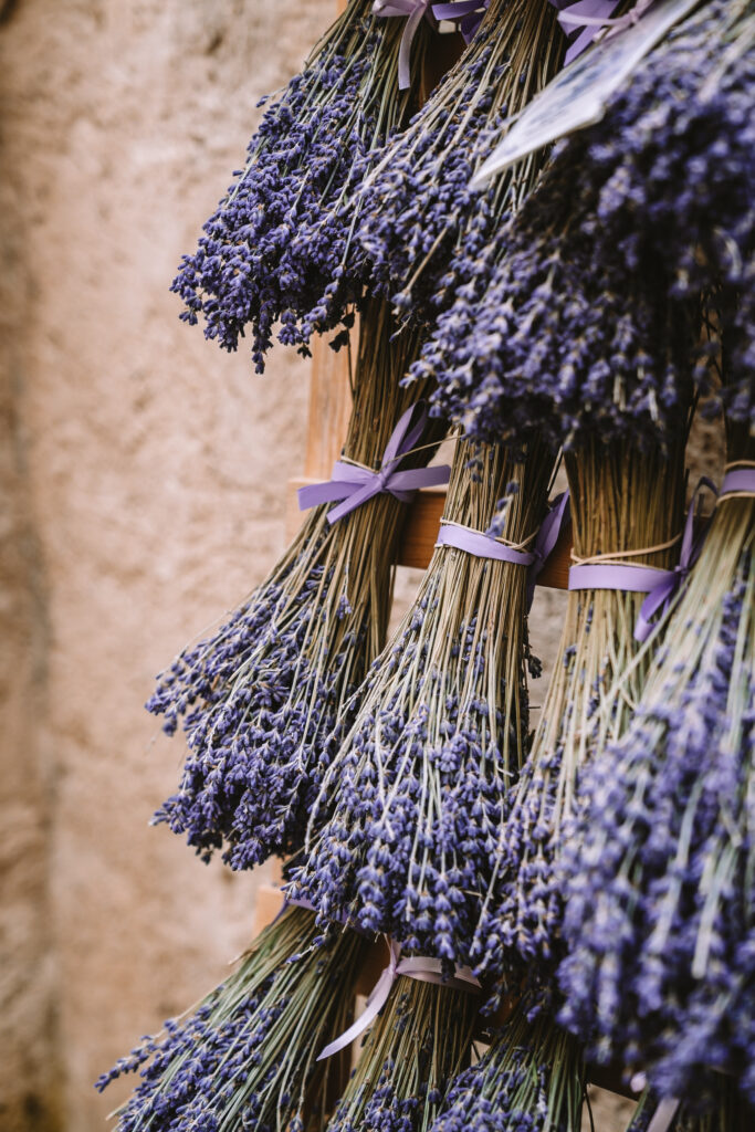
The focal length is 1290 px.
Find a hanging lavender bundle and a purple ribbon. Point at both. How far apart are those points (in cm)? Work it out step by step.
Hanging lavender bundle: pixel (580, 696), depth ≈ 68.1 cm
Purple ribbon: pixel (647, 574), depth ≈ 68.4 cm
Offset in the image plane ≈ 7.3 cm
Depth offset = 68.4 - 68.1 = 0.3 cm
Straight-line distance = √(offset in the image plane² + depth offset²) = √(7.3² + 0.3²) = 7.3 cm
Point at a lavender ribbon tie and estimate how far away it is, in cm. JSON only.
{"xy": [675, 574], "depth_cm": 68.5}
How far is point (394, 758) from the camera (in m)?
0.724
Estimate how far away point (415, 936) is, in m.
0.674
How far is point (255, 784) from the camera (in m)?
0.782
